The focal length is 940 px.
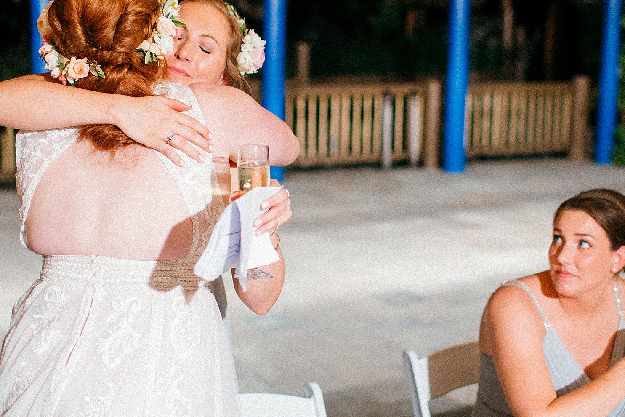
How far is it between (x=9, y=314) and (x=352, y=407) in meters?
2.28

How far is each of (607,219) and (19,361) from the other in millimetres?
1560

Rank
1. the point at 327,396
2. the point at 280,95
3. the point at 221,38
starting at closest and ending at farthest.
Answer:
the point at 221,38 < the point at 327,396 < the point at 280,95

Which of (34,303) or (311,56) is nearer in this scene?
(34,303)

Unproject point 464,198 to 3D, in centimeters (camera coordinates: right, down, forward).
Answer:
(151, -10, 934)

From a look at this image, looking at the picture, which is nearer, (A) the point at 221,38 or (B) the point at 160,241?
(B) the point at 160,241

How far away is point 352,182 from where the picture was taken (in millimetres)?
10192

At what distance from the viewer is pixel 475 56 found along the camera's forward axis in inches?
653

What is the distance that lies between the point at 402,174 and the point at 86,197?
8919mm

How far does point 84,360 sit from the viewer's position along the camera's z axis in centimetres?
196

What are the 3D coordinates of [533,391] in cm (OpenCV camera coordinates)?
(56, 46, 236)

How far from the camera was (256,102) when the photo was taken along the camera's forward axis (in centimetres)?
204

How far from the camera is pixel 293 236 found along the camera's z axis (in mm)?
7613

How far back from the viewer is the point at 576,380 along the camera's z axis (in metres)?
2.62

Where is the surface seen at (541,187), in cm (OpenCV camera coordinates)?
(243, -22, 992)

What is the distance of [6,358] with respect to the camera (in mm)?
2042

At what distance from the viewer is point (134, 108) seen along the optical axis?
1.89 metres

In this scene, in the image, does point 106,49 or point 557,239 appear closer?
point 106,49

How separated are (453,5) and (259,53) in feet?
27.2

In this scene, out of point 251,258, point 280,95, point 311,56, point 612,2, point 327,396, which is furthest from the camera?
point 311,56

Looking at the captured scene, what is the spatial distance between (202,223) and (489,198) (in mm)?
7609

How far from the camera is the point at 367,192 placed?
9.62 meters

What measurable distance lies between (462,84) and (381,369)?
650 centimetres
